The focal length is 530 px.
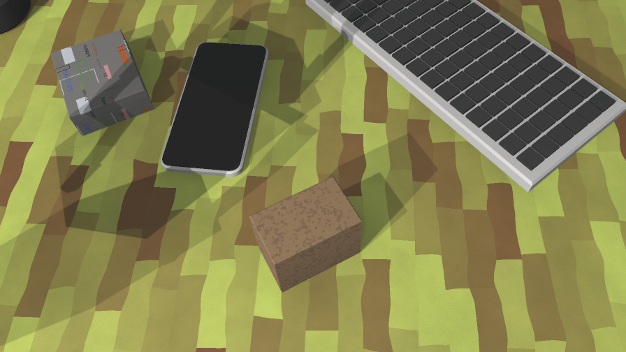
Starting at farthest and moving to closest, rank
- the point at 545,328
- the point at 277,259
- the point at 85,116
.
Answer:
the point at 85,116 → the point at 545,328 → the point at 277,259

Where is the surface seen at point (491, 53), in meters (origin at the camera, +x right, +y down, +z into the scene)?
(0.169, -0.116, 0.503)

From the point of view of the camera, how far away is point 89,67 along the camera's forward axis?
498mm

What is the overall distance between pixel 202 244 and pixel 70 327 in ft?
0.372

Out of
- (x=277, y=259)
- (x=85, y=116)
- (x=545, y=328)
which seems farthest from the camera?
(x=85, y=116)

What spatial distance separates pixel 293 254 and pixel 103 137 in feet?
0.785

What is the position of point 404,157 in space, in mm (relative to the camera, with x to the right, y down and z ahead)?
(80, -16, 466)

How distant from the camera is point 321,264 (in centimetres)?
40.0

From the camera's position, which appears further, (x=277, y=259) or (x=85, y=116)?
(x=85, y=116)

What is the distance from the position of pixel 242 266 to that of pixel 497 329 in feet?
0.644

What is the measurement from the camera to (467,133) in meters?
0.464

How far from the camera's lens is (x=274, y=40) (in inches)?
21.54

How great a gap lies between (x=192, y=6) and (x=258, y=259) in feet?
1.012

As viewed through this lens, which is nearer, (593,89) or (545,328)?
(545,328)

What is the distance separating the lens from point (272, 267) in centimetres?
38.5

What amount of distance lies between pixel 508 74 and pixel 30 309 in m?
0.449

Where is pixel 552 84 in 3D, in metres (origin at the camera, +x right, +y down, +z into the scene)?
(0.216, -0.082, 0.480)

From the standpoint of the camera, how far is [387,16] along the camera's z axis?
53.4 centimetres

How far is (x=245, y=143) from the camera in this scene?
0.471 m

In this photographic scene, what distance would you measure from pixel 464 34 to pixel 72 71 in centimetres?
37.4

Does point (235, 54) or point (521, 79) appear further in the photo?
point (235, 54)

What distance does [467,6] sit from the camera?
1.762ft

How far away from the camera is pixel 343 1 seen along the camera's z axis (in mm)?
549
